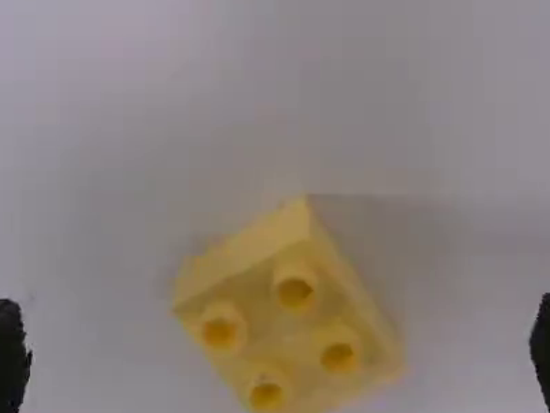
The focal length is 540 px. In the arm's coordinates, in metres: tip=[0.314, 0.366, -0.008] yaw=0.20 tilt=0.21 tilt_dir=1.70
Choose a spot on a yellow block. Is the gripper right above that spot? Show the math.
Yellow block: at (297, 326)
Going straight down, the gripper lands at: (281, 314)
Offset right in the image ≈ 0.003 m
Offset up in the image ≈ -0.003 m
Image right, in the arm's axes = (cos(yaw), sin(yaw)) = (cos(0.20), sin(0.20)) = (0.980, 0.199)
Image up, in the arm's axes = (-sin(yaw), cos(yaw)) = (-0.199, 0.980)
Move = offset right × image right + offset up × image up = 0.003 × (0.980, 0.199) + (-0.003) × (-0.199, 0.980) = (0.004, -0.002) m
Goal = tip + move = (0.314, 0.366) + (0.004, -0.002) = (0.318, 0.364) m
Length of the move = √(0.004² + (-0.002)²) = 0.004 m
Lined up (within 0.02 m)? 0.004 < 0.02, so yes
